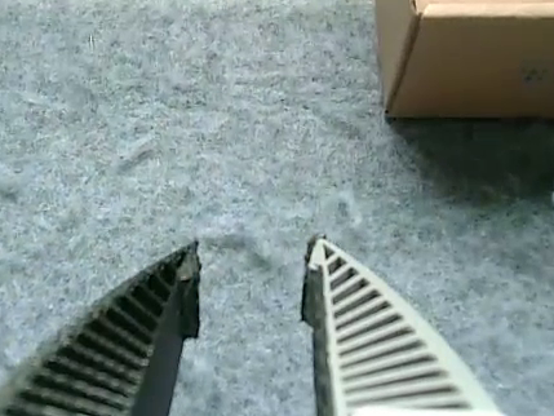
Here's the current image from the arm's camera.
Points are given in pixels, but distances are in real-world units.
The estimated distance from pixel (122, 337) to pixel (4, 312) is 3.6in.
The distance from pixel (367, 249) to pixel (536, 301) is 1.9in.
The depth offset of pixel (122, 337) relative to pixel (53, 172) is -3.6in.
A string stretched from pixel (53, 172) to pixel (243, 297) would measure 3.0in.
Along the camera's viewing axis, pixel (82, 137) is 7.6in out.
